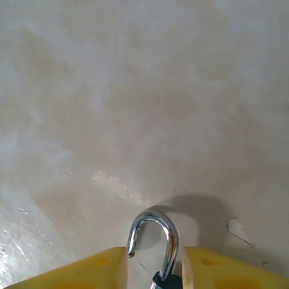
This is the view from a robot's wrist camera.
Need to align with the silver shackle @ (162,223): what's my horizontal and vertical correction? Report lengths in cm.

Shift 0.3 cm right and 0.2 cm up.

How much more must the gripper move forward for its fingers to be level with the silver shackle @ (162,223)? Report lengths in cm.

1.6 cm in the pointing direction.

